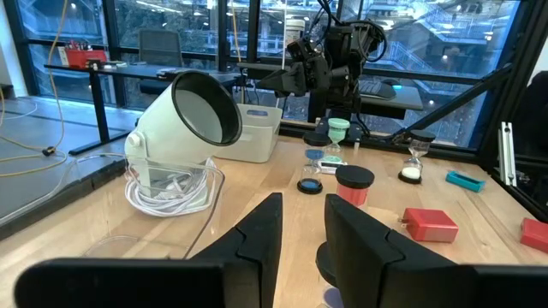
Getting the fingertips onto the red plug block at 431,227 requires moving 0.20 m right, 0.16 m down and 0.22 m forward.
